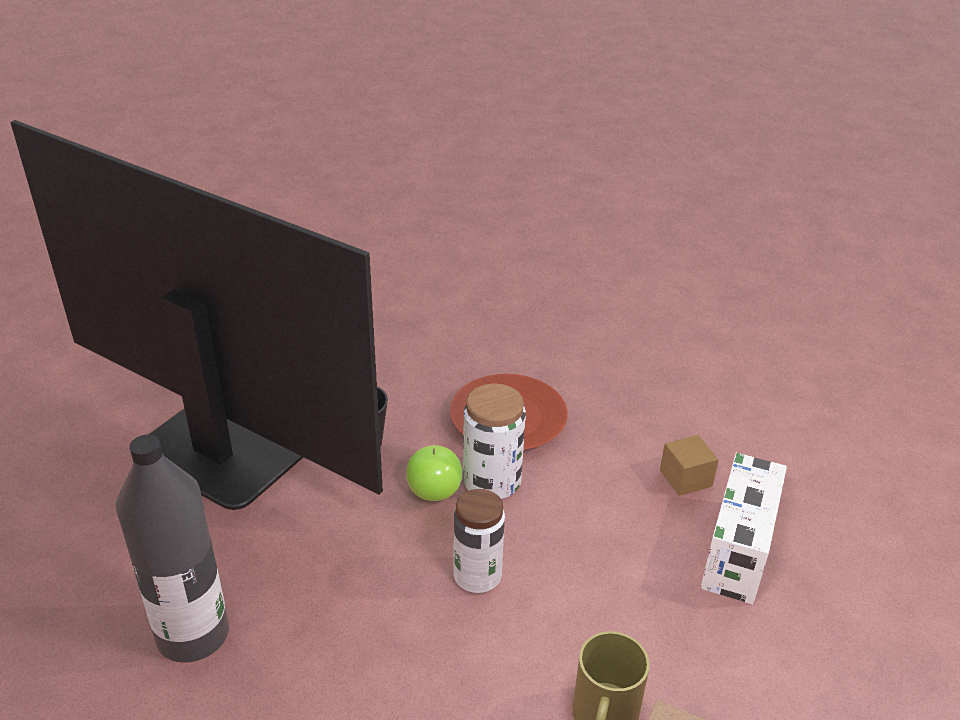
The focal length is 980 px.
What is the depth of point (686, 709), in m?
1.13
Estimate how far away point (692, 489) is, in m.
1.40
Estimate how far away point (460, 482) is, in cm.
137.2
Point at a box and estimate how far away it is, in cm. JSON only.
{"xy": [744, 528], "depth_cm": 122.3}
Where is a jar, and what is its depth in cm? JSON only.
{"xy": [493, 439], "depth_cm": 131.1}
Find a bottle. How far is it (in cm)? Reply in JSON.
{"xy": [172, 554], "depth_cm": 105.6}
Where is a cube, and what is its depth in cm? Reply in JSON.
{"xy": [688, 465], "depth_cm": 137.2}
